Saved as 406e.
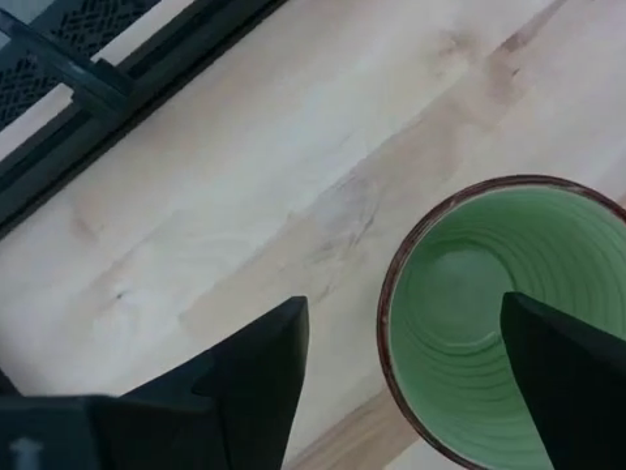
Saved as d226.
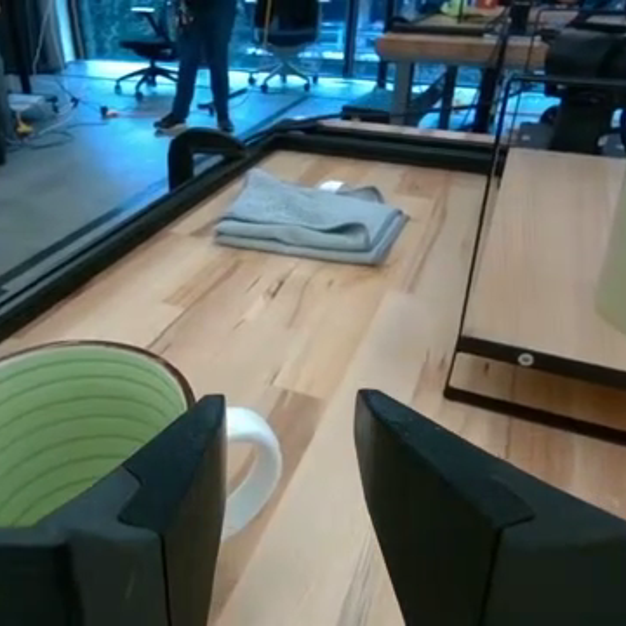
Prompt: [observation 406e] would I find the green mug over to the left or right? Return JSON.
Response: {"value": "right"}

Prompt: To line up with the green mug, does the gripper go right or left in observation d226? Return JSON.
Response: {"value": "left"}

